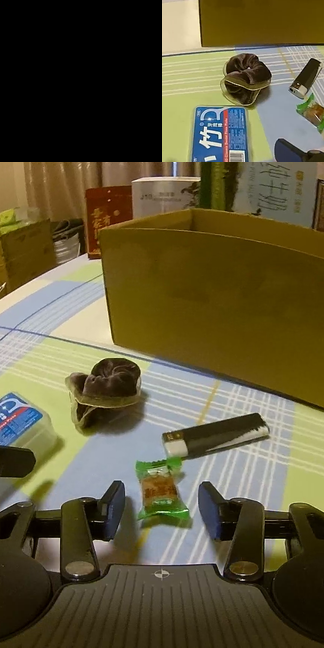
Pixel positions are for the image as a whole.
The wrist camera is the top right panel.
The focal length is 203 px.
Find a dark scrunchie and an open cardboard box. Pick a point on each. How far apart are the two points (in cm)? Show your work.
Dark scrunchie: pixel (245, 80), depth ≈ 21.6 cm
Open cardboard box: pixel (286, 6), depth ≈ 25.0 cm
Gap in the image plane ≈ 12.3 cm
Depth gap = 25.0 - 21.6 = 3.4 cm
Total distance = sqrt(gap in the image plane^2 + depth gap^2) = sqrt(12.3^2 + 3.4^2) = 12.8 cm
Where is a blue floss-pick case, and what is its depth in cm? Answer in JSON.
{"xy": [220, 149], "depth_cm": 16.9}
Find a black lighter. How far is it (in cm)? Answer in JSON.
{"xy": [305, 77], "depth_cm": 25.5}
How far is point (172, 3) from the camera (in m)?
0.393
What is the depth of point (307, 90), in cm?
24.2
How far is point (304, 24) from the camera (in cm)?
27.7
